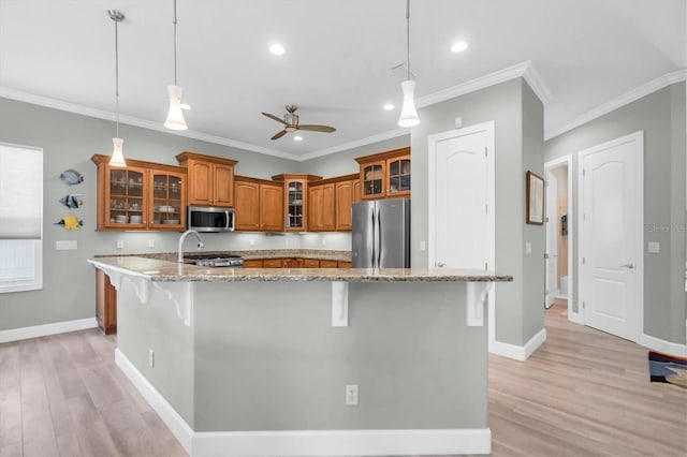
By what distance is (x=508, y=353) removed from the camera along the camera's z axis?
3422mm

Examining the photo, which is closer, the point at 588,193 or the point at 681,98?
the point at 681,98

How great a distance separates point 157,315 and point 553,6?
3.64 meters

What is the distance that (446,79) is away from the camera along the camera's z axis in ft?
11.8

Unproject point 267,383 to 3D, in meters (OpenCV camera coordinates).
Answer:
(-0.43, 0.87, 1.91)

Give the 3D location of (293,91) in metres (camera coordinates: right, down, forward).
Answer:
(-0.58, -1.60, 3.96)

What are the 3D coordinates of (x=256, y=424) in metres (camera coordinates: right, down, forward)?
(-0.49, 1.10, 1.91)

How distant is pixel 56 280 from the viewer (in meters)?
4.24

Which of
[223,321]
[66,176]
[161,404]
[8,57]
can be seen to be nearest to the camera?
[223,321]

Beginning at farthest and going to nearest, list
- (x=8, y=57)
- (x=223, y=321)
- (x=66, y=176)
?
(x=66, y=176)
(x=8, y=57)
(x=223, y=321)

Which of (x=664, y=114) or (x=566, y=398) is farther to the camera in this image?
(x=664, y=114)

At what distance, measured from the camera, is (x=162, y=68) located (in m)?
3.40

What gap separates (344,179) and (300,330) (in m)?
4.14

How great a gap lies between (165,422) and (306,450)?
1.00 m

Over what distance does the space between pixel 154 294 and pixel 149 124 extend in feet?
11.5

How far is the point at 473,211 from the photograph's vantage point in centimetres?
365

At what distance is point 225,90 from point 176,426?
134 inches

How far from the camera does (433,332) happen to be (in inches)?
75.7

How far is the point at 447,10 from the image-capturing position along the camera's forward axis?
253cm

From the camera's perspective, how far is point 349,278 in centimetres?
165

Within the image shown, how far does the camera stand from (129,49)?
3072 mm

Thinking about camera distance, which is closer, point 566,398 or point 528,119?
point 566,398

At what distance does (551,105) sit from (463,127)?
1.46 m
